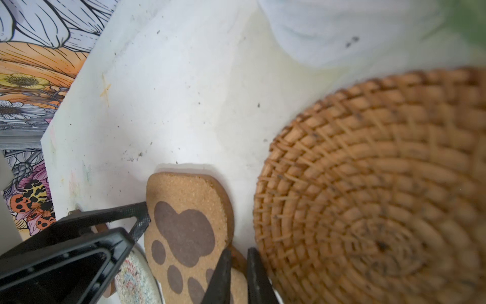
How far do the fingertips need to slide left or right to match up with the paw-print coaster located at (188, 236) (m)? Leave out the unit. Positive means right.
-0.033
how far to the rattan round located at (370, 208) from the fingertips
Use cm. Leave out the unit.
6.9
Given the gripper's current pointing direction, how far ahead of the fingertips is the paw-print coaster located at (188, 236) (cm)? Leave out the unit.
2.2
